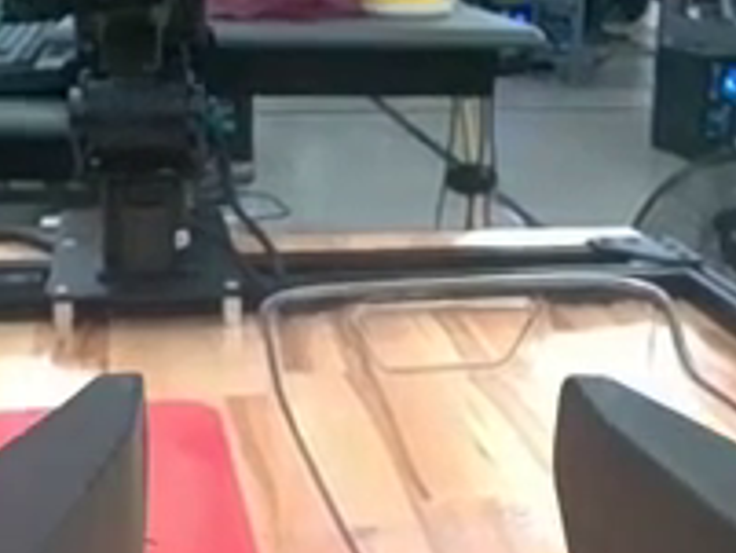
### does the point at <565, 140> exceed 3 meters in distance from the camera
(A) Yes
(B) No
(A)

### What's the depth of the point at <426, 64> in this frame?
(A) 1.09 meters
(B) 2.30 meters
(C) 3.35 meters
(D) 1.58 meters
(A)

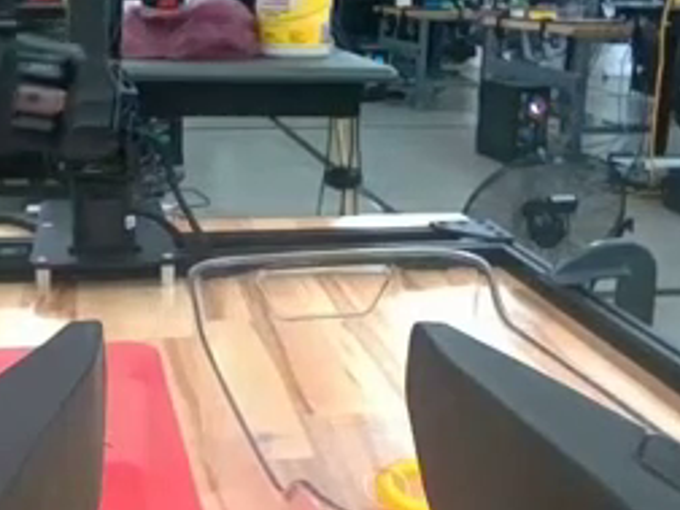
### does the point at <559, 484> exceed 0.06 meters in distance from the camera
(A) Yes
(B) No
(A)

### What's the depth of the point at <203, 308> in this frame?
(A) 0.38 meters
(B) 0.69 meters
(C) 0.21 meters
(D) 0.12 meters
(B)

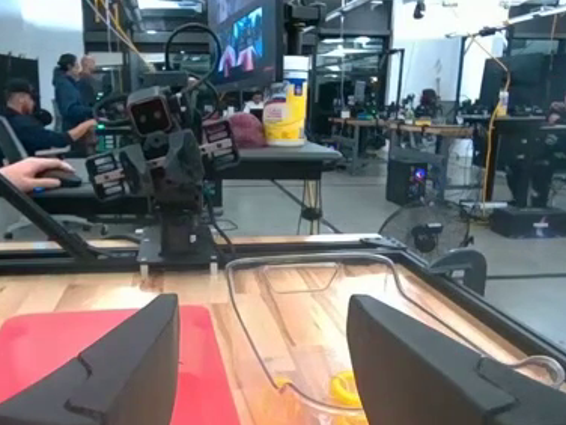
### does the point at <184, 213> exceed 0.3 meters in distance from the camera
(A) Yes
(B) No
(A)

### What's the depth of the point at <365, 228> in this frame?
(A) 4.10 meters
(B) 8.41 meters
(A)

